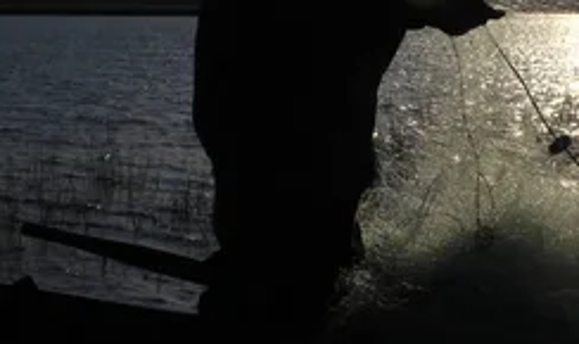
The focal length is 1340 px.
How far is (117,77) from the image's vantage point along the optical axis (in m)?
43.7

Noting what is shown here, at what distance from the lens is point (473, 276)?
5.03 metres

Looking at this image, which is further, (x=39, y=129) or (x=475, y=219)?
(x=39, y=129)

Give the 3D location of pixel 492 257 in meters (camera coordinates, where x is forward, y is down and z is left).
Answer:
(5.14, 0.33, -0.79)

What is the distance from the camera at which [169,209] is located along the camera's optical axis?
1644 cm

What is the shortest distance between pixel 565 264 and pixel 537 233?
0.75 feet

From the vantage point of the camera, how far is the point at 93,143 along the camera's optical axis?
938 inches

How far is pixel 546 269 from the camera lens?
5116 millimetres

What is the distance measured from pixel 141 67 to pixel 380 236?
4432 centimetres

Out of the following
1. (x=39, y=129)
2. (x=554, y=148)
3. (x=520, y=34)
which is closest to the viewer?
(x=554, y=148)

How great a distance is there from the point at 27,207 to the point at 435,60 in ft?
33.9

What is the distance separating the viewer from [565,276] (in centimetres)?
511

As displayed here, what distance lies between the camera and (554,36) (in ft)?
24.8

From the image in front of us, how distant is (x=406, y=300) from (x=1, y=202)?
12.7m

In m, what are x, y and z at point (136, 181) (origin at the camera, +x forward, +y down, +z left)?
(18.49, 0.13, 2.10)

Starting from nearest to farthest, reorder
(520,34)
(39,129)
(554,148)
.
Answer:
1. (554,148)
2. (520,34)
3. (39,129)

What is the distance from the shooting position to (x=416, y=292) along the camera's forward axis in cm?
496

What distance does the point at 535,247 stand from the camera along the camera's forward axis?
207 inches

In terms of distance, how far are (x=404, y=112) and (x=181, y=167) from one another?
12.3 metres

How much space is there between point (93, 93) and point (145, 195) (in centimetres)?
1918

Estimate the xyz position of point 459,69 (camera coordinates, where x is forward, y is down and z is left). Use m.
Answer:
(6.23, -0.48, -0.80)
